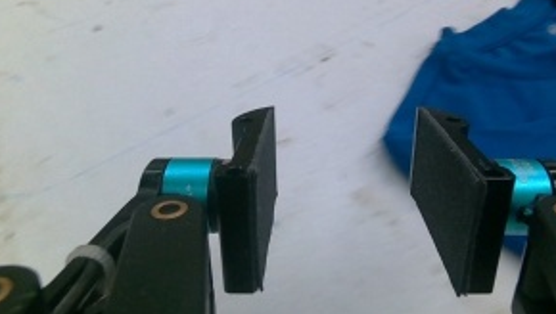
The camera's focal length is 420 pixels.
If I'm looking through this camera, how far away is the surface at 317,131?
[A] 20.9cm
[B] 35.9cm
A
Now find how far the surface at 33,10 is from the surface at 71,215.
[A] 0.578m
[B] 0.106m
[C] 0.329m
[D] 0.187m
D
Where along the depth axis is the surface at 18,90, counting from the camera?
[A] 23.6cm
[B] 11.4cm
A
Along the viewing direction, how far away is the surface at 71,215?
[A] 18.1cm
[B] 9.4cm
A
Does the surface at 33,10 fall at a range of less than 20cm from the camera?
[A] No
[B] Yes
A
